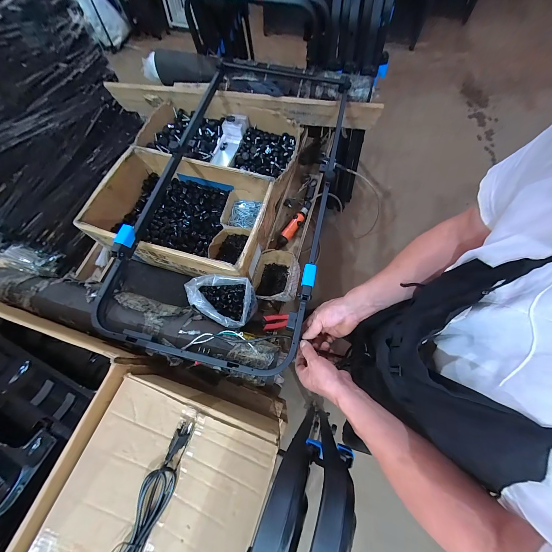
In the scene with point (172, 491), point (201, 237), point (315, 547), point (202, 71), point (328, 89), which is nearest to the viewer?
point (315, 547)

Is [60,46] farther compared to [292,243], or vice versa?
[60,46]

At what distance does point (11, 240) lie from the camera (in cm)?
114.5

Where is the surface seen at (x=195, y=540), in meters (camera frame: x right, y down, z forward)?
(-0.137, 0.446, 0.405)

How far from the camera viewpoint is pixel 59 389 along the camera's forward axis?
0.578 meters

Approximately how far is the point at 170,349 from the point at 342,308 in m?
0.389

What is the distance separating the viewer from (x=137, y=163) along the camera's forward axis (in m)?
0.861

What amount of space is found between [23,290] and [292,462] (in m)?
0.760

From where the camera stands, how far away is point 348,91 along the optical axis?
91.7 cm

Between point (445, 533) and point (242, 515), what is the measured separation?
302 mm

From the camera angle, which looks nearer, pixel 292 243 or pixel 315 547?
pixel 315 547

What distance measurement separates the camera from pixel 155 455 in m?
0.449

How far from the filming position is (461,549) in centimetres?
27.4

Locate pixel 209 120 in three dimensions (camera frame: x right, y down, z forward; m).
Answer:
(-0.284, -0.668, 1.030)

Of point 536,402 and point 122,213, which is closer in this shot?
point 536,402

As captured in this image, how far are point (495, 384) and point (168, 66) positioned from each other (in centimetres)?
152.0

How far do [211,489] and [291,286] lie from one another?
0.499 meters

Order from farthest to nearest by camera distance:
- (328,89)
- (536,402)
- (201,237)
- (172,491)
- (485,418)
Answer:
(328,89) → (201,237) → (172,491) → (485,418) → (536,402)

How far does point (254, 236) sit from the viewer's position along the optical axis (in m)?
0.690

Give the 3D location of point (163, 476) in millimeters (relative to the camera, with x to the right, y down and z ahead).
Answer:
(-201, 357, 428)

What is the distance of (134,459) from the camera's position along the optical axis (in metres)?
0.445

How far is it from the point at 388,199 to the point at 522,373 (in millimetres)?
1767

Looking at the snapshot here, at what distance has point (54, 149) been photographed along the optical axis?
1215mm
